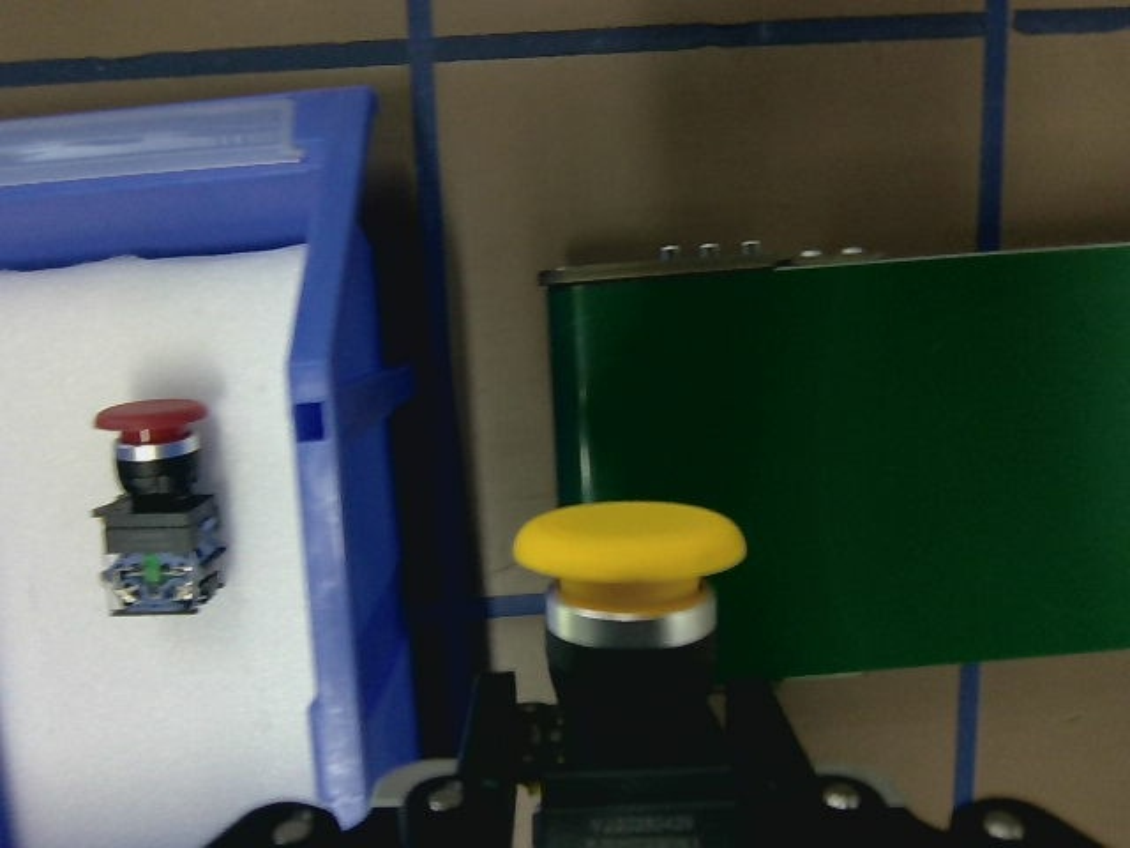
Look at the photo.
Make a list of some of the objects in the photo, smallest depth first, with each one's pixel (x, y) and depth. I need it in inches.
blue plastic bin: [249, 174], 11.0 in
red push button: [166, 421], 11.7 in
green metal box: [926, 460], 11.8 in

